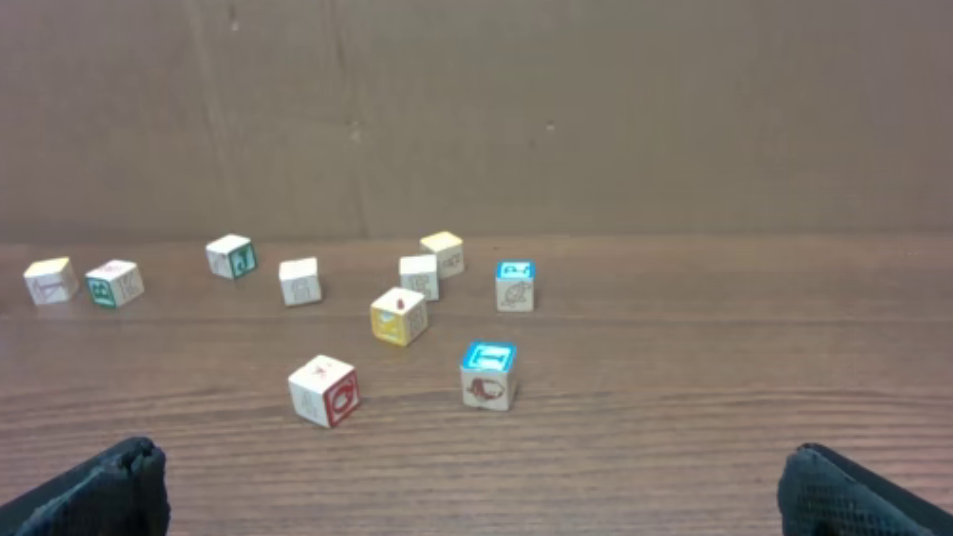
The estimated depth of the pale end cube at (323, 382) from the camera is 37.6 cm.
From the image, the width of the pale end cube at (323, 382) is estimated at 4.5 cm.
